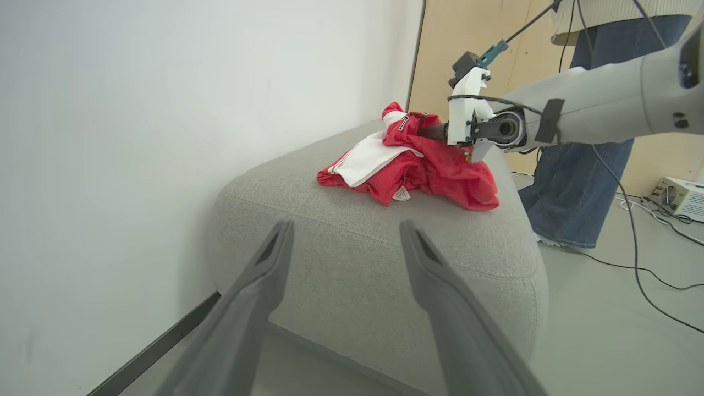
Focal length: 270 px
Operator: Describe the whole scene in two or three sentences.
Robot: A grey upholstered seat stands against a white wall, with a crumpled red and white garment on top and a white robot arm reaching to it from the right. Two dark gripper fingers show in the foreground. Behind the arm, a person in blue jeans stands near cables and a pale box on the grey floor.
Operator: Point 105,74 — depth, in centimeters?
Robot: 31.5 cm
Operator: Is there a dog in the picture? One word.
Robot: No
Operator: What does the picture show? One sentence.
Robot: A white robot arm reaches toward a crumpled red and white garment on a grey upholstered seat.
